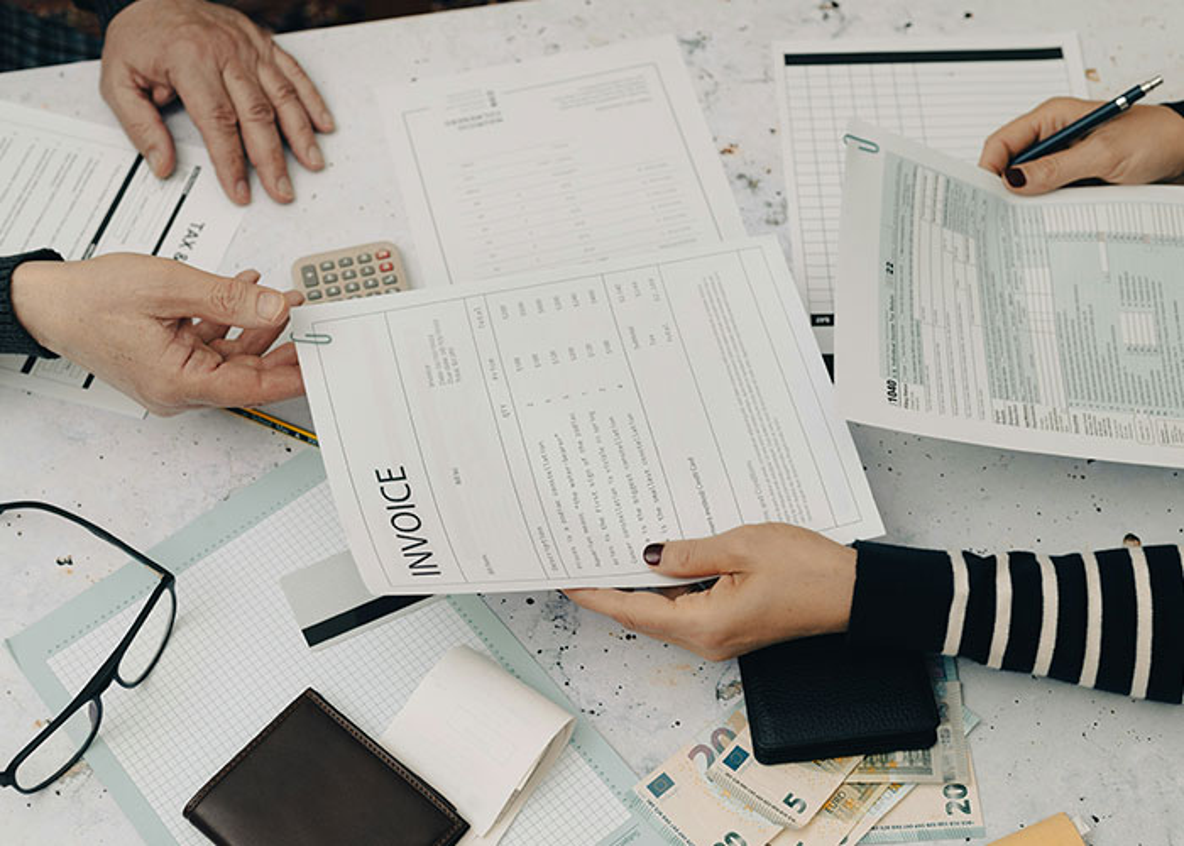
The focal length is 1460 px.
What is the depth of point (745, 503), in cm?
83.3
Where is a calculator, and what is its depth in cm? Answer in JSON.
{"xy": [350, 273], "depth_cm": 91.7}
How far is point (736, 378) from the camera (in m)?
0.860
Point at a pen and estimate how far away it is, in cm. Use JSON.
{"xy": [1086, 122], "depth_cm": 90.5}
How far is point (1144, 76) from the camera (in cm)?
99.9
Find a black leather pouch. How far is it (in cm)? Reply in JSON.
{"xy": [836, 701], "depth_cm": 80.4}
